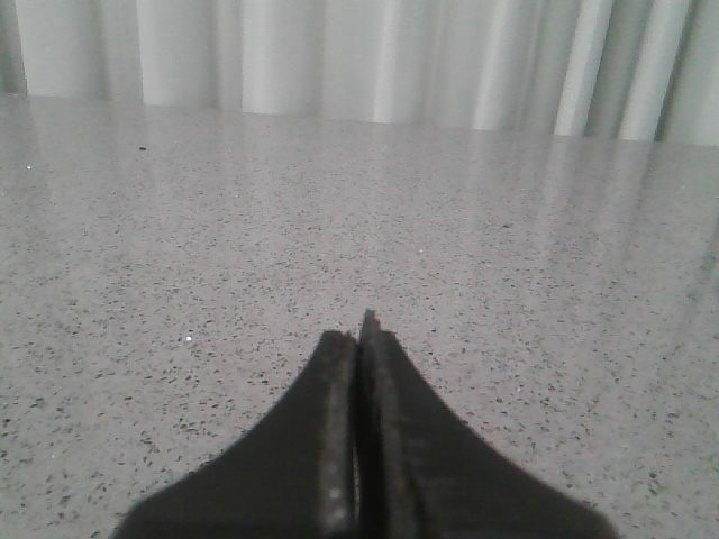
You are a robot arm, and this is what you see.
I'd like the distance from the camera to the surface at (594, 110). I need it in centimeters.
Depth: 72.5 centimeters.
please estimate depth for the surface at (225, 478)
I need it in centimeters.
Close to 6.5 centimeters.
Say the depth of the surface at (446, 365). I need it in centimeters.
Depth: 25.4 centimeters.
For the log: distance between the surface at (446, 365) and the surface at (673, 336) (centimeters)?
The distance is about 12.7 centimeters.
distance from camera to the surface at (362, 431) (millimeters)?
The surface at (362, 431) sits about 103 millimeters away.
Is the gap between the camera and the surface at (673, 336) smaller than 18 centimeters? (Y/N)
N.
